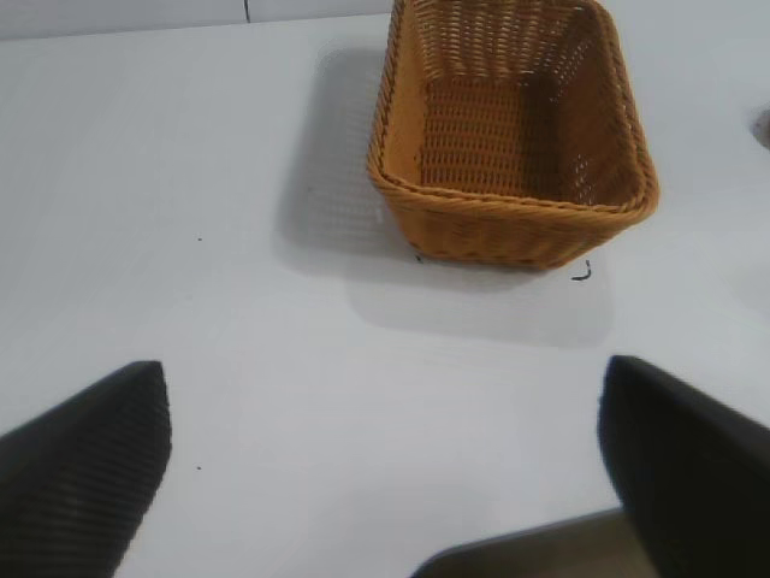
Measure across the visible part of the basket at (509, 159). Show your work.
Actual size: about 19.0 cm
Opposite edges: (373, 134), (641, 134)
Size in pixels = 641 - 373 = 268 px
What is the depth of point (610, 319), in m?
0.477
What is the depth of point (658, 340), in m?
0.466
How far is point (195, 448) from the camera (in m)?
0.397
